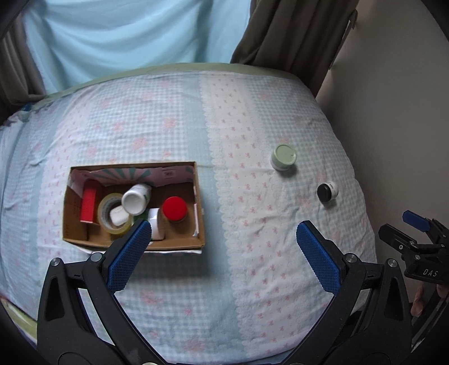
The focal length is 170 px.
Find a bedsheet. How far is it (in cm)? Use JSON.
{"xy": [174, 280], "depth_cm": 30.8}
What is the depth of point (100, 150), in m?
0.405
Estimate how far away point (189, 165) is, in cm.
33.7
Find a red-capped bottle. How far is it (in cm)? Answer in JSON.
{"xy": [174, 208], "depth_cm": 34.0}
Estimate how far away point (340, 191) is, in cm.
45.0
